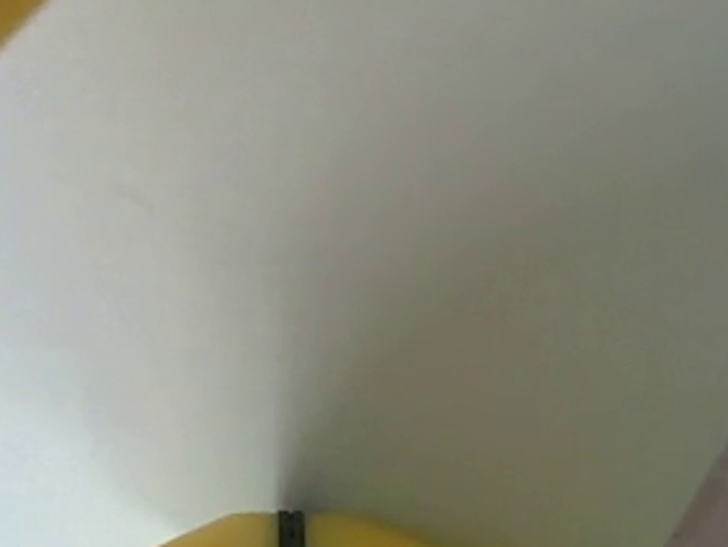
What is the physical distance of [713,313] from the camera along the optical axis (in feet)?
0.23

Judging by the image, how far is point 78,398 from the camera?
0.332ft

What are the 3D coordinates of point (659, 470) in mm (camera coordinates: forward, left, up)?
(76, -21, -14)

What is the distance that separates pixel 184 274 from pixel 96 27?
2.3cm

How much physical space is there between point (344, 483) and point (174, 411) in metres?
0.02

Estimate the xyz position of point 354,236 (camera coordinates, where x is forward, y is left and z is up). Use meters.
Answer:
(0.080, 0.001, 0.003)

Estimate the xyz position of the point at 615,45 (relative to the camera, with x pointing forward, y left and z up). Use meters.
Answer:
(0.066, -0.016, 0.015)

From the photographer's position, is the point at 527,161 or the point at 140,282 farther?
the point at 140,282

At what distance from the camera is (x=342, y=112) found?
76 millimetres

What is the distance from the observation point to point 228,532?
87 millimetres

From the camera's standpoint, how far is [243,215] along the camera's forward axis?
0.275ft

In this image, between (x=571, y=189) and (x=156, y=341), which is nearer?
(x=571, y=189)

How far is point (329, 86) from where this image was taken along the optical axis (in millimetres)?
76

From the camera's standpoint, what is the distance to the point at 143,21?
82 millimetres

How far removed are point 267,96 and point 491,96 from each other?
1.8cm

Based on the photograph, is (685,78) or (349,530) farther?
(349,530)

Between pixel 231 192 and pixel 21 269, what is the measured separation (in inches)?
1.12

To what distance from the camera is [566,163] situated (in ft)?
0.23

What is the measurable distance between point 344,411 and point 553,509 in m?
0.02

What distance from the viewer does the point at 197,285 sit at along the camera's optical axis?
8.9 cm

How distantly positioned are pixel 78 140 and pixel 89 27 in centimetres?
1.1
